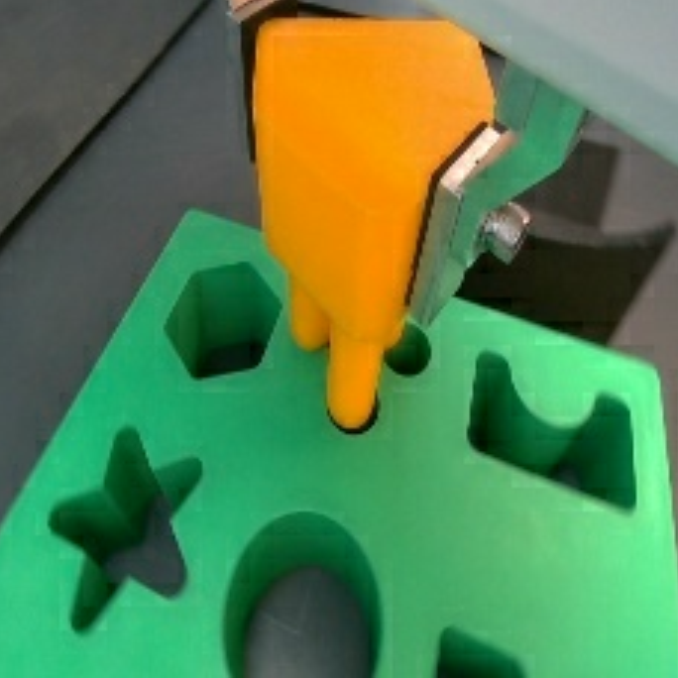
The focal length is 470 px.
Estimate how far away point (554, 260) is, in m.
0.236
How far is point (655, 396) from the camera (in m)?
0.192
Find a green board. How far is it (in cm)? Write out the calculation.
Location: (504, 509)
Opposite edges: (49, 446), (664, 446)
Apparent size = 664 - 49 = 615 px
Physical size ≈ 24.3 cm
Depth = focal length × physical size / apparent size = 470 × 24.3 / 615 = 18.6 cm
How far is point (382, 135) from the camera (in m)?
0.114
